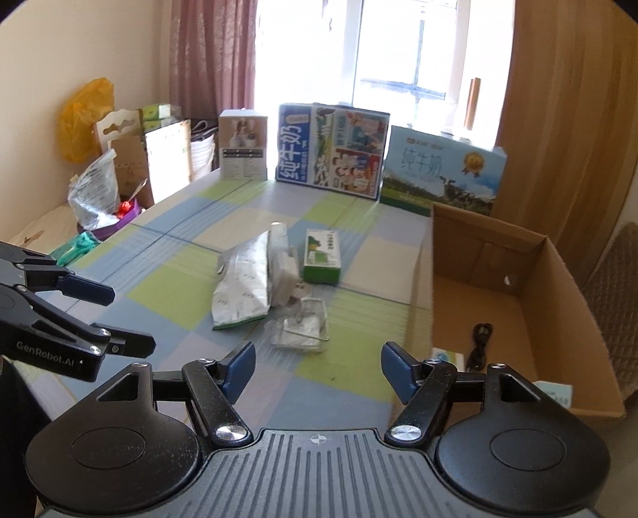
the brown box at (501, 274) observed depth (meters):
0.420
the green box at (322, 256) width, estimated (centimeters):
5.5
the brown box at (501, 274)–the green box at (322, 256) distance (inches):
11.9
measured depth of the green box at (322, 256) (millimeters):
442
